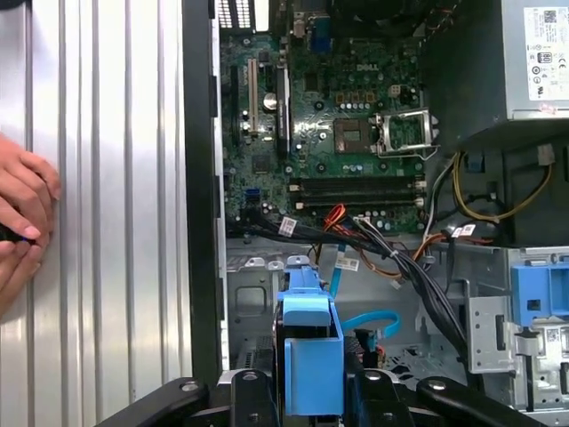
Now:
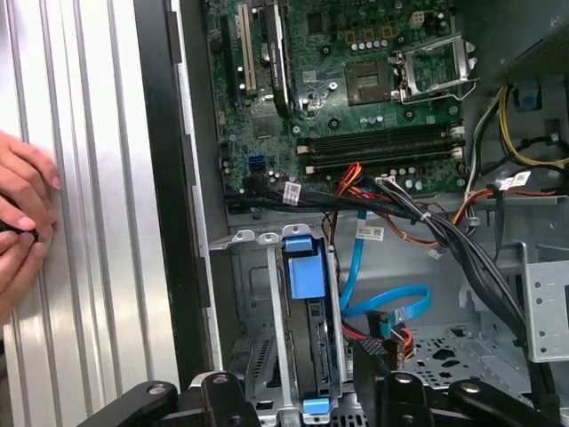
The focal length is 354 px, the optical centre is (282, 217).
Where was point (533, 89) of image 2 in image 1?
[479, 156]
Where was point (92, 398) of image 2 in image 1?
[69, 405]
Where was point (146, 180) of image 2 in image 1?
[146, 199]
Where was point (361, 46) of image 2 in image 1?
[348, 106]
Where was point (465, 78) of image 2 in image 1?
[429, 144]
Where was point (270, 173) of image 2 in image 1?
[264, 205]
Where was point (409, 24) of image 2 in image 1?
[387, 93]
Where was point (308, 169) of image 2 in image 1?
[297, 205]
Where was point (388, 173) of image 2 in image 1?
[363, 214]
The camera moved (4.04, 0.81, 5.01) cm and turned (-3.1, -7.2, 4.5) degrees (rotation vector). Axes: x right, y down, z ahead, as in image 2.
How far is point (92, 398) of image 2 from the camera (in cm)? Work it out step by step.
Match in image 1: (69, 405)
Lens distortion: small
With the camera's turn undone = (69, 405) rotated by (3.1, 7.2, -4.5) degrees = (143, 384)
Parallax in x = 143 - 92 = 51 px
Pixels from centre = 143 - 282 = -139 px
Depth = (focal length × move right - pixels from centre × move ahead) / parallax = (354 × 4.04 - (-139) × 5.01) / 51 = (1430.16 - (-696.39)) / 51 = 2126.55 / 51 = 41.7 cm
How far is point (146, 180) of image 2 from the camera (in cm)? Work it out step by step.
Match in image 1: (146, 199)
Lens distortion: small
With the camera's turn undone = (146, 199) rotated by (3.1, 7.2, -4.5) degrees = (193, 189)
Parallax in x = 193 - 146 = 47 px
Pixels from centre = 193 - 282 = -89 px
Depth = (focal length × move right - pixels from centre × move ahead) / parallax = (354 × 4.04 - (-89) × 5.01) / 47 = (1430.16 - (-445.89)) / 47 = 1876.05 / 47 = 39.9 cm
